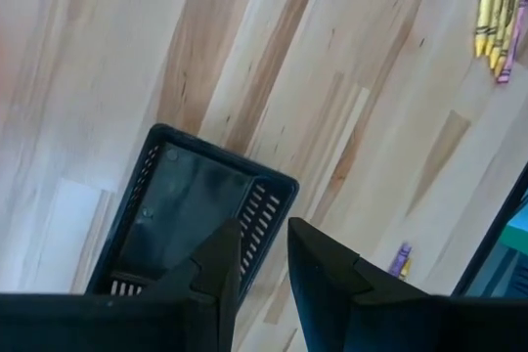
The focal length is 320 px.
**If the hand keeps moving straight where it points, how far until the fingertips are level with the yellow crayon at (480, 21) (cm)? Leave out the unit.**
22.6

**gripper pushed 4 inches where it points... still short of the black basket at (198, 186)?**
yes

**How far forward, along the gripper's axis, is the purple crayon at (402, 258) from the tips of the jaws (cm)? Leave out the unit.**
19.9

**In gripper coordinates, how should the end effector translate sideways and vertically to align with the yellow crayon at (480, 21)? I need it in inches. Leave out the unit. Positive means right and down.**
[+8.4, -3.7]

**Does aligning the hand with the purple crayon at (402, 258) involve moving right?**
yes

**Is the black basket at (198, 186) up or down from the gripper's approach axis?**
down

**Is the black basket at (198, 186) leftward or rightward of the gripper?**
left

